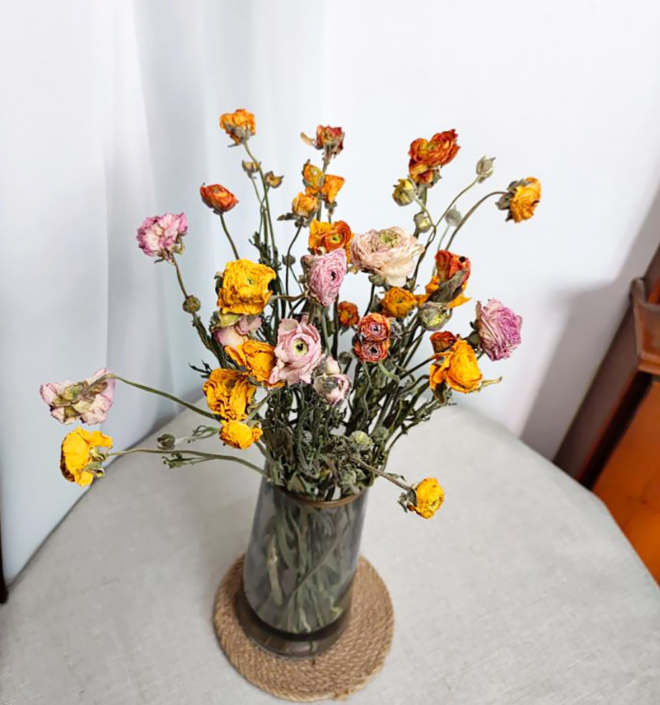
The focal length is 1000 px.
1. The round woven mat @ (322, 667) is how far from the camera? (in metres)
1.033
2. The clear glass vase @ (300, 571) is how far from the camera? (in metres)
0.960
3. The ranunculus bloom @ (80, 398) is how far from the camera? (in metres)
0.794
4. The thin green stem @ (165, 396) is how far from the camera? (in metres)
0.830
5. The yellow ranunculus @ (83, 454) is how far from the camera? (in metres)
0.793
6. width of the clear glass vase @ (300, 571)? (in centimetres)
10.6
